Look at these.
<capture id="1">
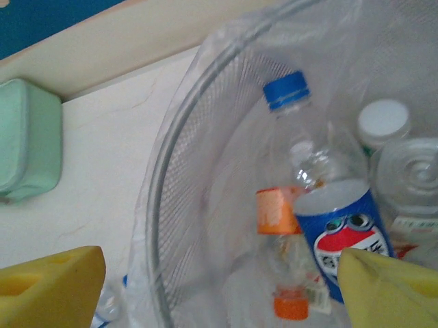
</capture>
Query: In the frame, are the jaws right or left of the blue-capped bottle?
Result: Left.
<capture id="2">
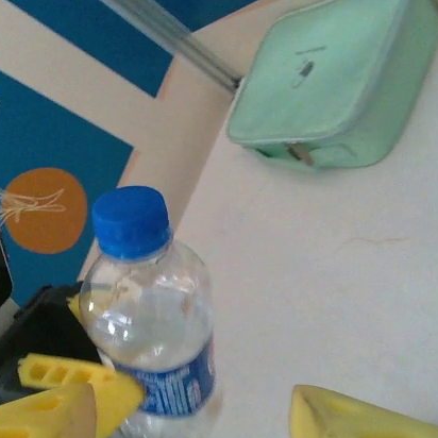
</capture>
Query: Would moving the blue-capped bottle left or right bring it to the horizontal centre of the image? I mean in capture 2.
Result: Right.
